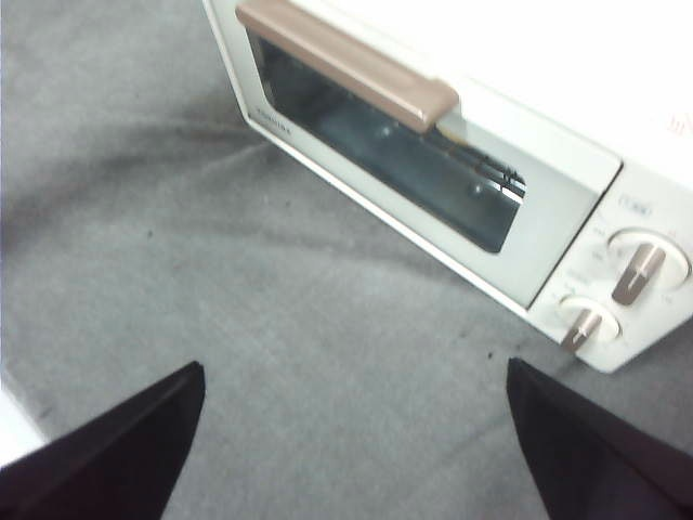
Question: How far from the camera would you say point (50, 108) is?
Answer: ~0.518 m

Question: Tell me the distance from the viewpoint to point (132, 496).
Answer: ~0.091 m

Question: In terms of distance from the camera, does point (174, 191) exceed point (628, 129)? Write 1 for yes and 0 for no.
Answer: 1

Question: distance camera point (447, 189)
Answer: ~0.311 m

Question: What distance is point (363, 36) from the camera at?
Answer: ~0.257 m

Question: Need depth of point (26, 394) from the camera.
Answer: ~0.371 m

